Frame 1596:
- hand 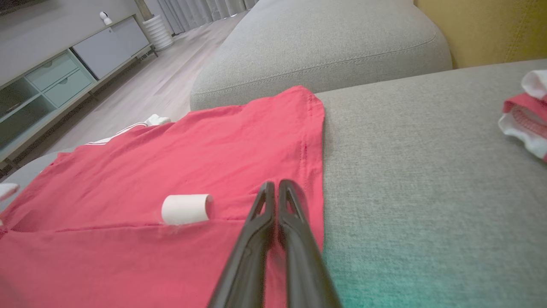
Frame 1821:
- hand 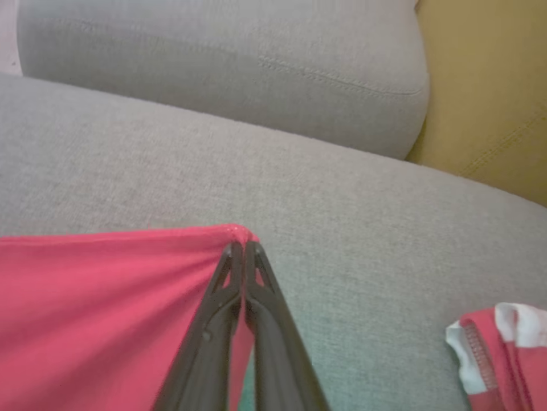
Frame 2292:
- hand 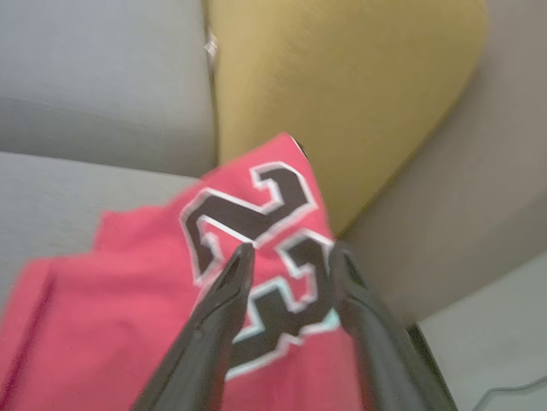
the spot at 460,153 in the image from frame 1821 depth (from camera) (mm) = 374
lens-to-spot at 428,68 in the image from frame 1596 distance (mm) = 355
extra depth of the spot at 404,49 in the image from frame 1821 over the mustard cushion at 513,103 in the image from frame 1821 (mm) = 71
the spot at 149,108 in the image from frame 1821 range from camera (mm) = 215
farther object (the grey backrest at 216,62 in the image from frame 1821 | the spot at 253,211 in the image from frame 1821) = grey backrest at 216,62 in the image from frame 1821
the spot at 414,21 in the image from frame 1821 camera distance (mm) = 447
